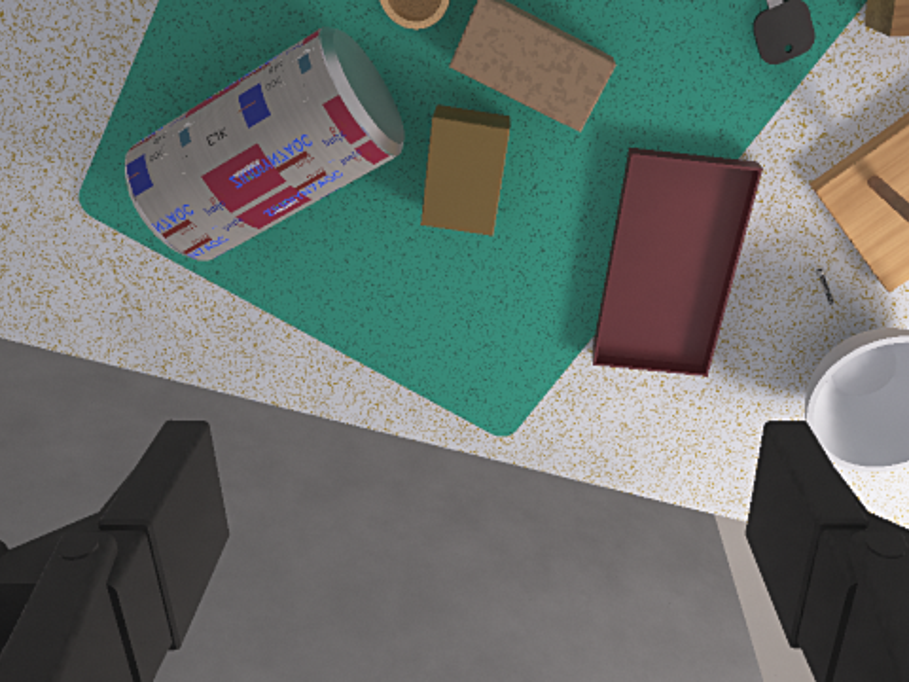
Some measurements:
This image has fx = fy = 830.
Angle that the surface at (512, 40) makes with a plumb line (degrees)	90
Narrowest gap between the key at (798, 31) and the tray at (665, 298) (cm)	5.0
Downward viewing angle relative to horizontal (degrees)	60
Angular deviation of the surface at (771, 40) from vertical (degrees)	90
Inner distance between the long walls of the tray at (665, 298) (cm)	6.6
